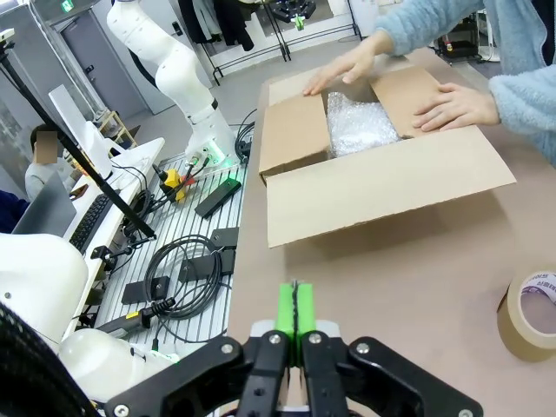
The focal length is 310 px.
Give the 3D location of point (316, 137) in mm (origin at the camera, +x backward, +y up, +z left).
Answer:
(-489, 127, -61)

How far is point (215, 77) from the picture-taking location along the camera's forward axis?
4043 mm

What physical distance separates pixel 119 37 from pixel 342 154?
2.430ft

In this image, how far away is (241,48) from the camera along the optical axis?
3783 mm

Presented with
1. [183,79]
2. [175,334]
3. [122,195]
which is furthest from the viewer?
[122,195]

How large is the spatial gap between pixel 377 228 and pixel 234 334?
265 mm

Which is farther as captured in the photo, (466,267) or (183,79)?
(183,79)

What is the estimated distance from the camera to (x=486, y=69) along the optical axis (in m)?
2.191

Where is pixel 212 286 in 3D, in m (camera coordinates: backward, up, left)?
(-0.676, -0.158, 0.150)

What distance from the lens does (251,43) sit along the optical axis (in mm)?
3615

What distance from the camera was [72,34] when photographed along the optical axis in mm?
3148

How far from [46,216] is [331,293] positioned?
3.535 feet

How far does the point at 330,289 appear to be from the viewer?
42.0cm

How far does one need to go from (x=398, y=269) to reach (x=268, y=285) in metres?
0.193

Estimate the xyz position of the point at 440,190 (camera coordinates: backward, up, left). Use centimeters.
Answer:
(-34.4, 3.1, -19.7)

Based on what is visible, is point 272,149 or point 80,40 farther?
point 80,40

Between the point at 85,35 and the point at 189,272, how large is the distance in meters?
4.418

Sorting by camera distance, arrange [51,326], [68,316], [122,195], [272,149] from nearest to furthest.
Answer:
[51,326]
[68,316]
[272,149]
[122,195]

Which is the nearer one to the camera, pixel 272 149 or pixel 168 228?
pixel 272 149

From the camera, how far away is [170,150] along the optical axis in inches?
120.06

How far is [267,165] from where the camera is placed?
482mm

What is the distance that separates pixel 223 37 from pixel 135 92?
1.555 m

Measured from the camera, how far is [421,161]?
1.254ft
